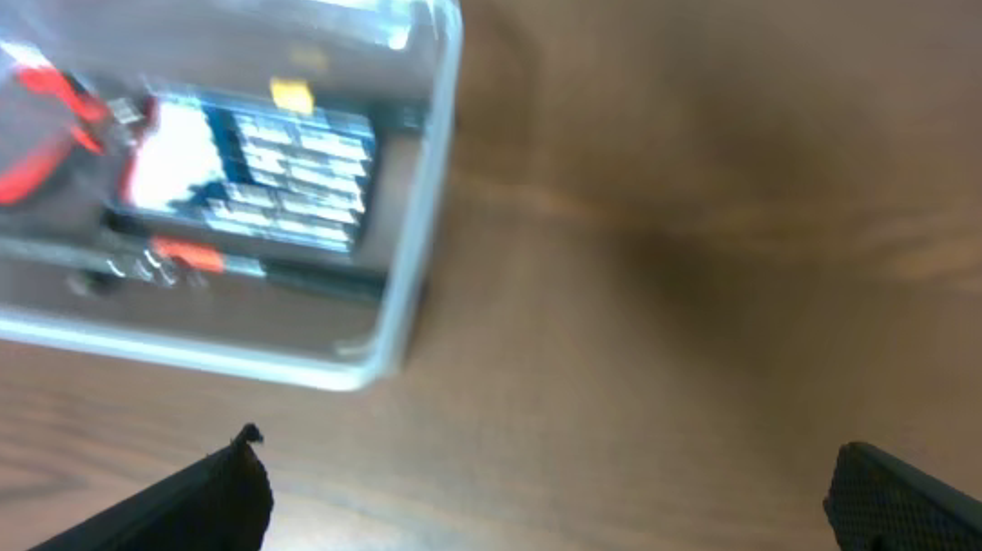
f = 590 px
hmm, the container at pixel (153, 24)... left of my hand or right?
left
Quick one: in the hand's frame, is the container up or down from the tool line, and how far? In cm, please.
6.5 cm up
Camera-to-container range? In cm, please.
30.8 cm
